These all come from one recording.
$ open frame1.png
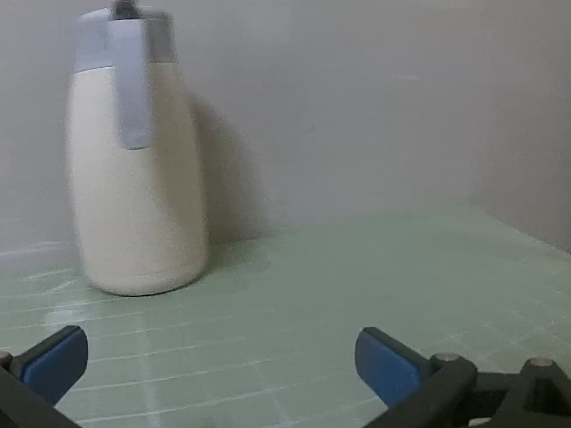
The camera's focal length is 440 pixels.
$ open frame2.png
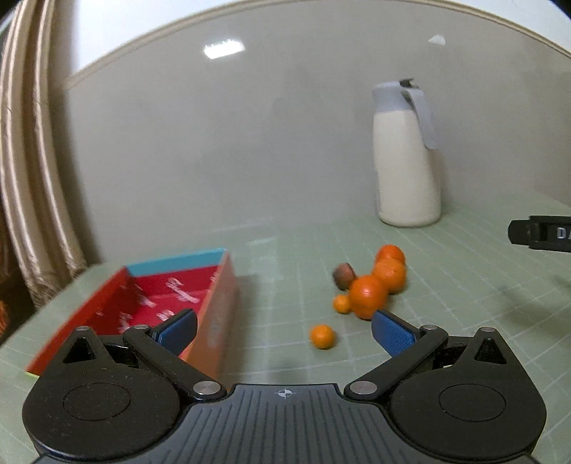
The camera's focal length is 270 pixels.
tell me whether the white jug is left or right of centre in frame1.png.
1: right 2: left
2
